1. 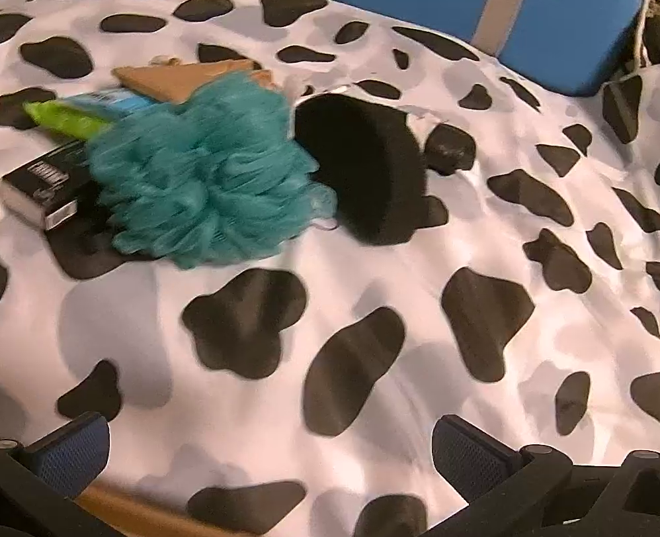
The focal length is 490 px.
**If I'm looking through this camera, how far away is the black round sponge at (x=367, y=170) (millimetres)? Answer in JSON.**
{"estimate_mm": 311}

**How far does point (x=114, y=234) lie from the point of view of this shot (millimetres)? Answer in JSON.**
{"estimate_mm": 284}

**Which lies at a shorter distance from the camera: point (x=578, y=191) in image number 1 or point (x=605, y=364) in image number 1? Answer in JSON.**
{"estimate": "point (x=605, y=364) in image number 1"}

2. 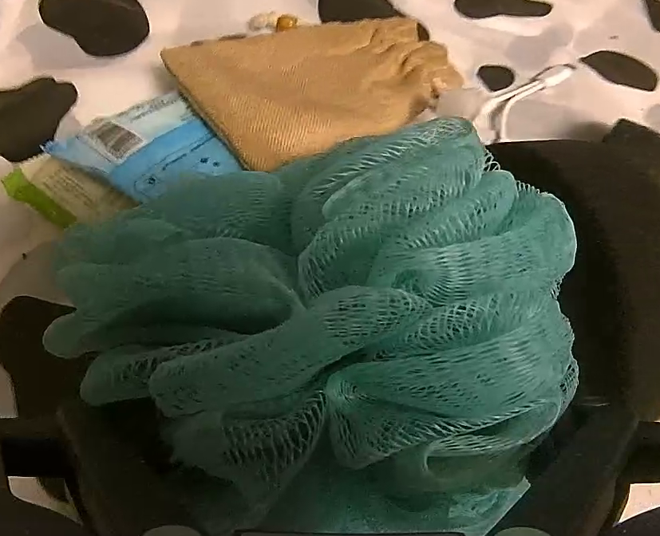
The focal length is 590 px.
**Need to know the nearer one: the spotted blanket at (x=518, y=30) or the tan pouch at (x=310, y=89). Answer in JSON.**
{"estimate": "tan pouch"}

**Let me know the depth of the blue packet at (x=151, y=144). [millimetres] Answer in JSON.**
{"estimate_mm": 226}

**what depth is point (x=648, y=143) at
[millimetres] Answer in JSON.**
{"estimate_mm": 234}

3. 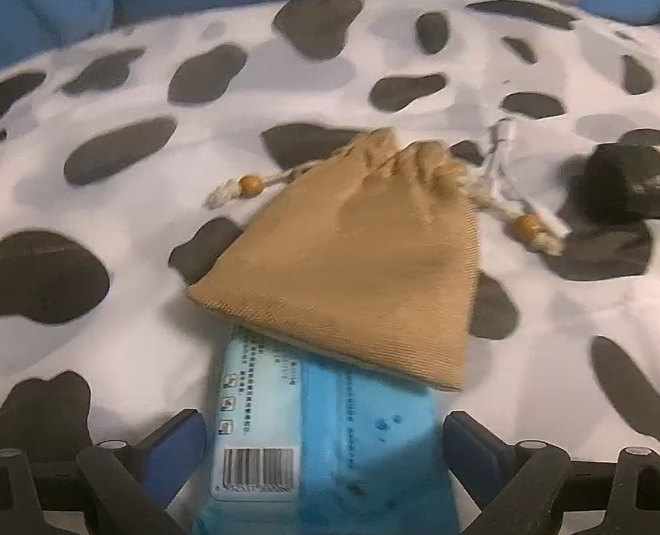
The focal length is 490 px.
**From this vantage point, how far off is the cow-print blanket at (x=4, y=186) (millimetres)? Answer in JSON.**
{"estimate_mm": 214}

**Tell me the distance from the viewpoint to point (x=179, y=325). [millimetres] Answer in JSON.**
{"estimate_mm": 180}

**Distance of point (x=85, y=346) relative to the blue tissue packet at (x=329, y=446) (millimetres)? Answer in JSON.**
{"estimate_mm": 104}

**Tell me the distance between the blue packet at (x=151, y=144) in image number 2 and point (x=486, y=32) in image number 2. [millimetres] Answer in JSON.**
{"estimate_mm": 210}

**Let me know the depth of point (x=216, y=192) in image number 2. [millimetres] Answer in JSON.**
{"estimate_mm": 111}

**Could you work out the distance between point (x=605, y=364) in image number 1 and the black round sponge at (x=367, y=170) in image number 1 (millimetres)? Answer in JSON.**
{"estimate_mm": 224}

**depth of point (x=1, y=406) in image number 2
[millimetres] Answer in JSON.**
{"estimate_mm": 195}

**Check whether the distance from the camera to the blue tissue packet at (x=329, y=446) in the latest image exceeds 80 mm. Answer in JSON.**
{"estimate": true}

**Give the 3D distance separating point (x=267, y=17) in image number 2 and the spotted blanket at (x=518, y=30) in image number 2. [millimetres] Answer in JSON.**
{"estimate_mm": 148}

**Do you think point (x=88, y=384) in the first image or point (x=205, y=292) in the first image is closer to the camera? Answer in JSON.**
{"estimate": "point (x=88, y=384) in the first image"}

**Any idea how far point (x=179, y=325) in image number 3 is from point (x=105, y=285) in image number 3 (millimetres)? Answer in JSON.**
{"estimate_mm": 44}

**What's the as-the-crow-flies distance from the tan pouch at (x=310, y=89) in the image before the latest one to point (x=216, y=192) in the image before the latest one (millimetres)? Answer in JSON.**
{"estimate_mm": 157}

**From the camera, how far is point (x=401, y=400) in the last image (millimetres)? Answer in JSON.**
{"estimate_mm": 147}

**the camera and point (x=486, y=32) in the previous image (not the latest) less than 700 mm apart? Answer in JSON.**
{"estimate": true}

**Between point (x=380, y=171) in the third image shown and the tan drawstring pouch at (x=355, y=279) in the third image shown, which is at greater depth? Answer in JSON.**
{"estimate": "point (x=380, y=171) in the third image shown"}

